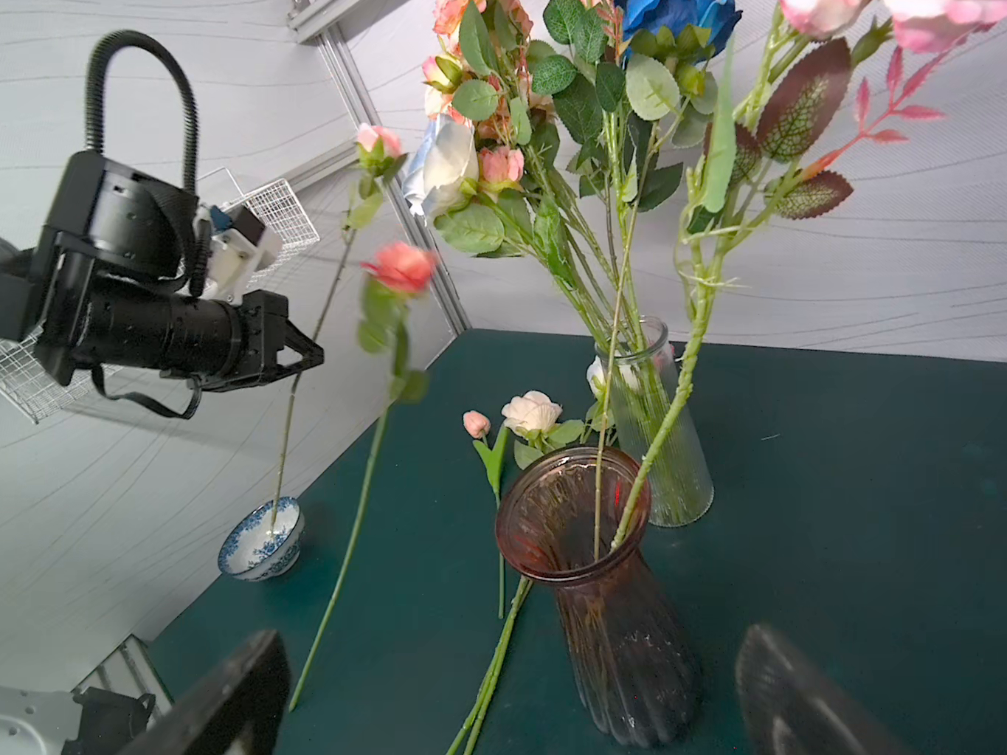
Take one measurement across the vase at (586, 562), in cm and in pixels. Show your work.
Physical size ~ 22.0 cm
Opposite edges: (555, 452), (639, 746)
Size in pixels = sqrt((639 - 555)**2 + (746 - 452)**2) = 306 px
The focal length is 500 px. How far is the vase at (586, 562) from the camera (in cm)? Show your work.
Depth = focal length * physical size / size in pixels = 500 * 22.0 / 306 = 35.9 cm
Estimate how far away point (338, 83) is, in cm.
90.4
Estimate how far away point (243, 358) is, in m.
0.407
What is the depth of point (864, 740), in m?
0.063
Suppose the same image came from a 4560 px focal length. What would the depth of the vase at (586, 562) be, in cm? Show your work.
Depth = focal length * physical size / size in pixels = 4560 * 22.0 / 306 = 327.8 cm
